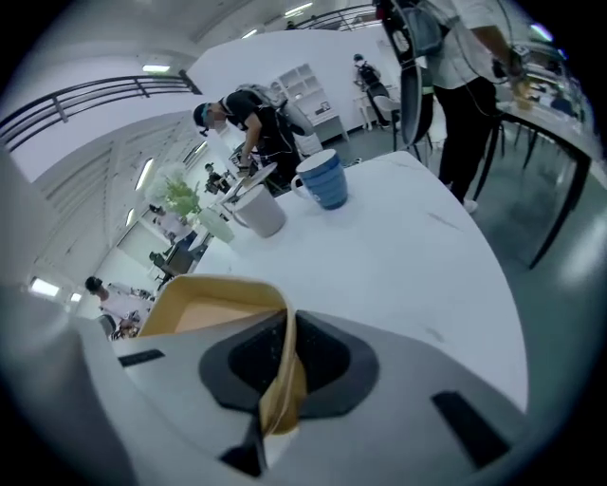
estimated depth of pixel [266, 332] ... 8 centimeters
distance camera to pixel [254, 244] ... 33 centimeters
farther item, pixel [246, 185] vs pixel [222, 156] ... Pixel [222, 156]
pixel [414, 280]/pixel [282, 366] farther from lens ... Pixel [414, 280]
